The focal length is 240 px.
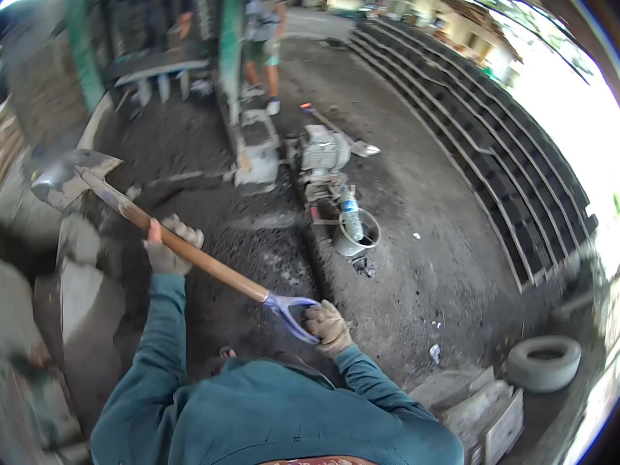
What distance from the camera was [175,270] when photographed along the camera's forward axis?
43.8 cm

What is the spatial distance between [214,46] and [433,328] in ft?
6.988

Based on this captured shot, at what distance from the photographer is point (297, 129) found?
203.9cm

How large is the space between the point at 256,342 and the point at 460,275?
5.336 feet

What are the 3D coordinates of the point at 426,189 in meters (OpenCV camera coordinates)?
(1.080, -0.394, 1.985)

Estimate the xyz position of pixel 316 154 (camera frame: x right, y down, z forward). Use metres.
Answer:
(0.043, -0.453, 1.340)

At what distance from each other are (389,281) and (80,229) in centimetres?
195.4

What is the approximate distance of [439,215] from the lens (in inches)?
73.89

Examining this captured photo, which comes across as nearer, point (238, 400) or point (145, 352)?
point (238, 400)

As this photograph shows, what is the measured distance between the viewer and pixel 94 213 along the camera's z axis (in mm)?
1102

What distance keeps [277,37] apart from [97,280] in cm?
233.2

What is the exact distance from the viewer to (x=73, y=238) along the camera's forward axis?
813 millimetres

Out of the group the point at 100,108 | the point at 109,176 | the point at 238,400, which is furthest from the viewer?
the point at 100,108

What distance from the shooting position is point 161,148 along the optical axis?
663 mm

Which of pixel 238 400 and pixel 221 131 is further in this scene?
pixel 221 131

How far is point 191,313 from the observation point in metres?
1.329

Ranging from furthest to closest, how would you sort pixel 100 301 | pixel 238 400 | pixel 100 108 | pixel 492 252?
pixel 492 252, pixel 100 301, pixel 100 108, pixel 238 400

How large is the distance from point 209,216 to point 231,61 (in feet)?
3.308

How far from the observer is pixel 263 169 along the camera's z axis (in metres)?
1.521

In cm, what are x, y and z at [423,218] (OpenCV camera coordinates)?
(94.9, -11.6, 182.6)

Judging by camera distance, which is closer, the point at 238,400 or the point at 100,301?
the point at 238,400

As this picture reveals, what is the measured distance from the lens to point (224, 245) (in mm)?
1508

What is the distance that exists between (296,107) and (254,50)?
0.752m
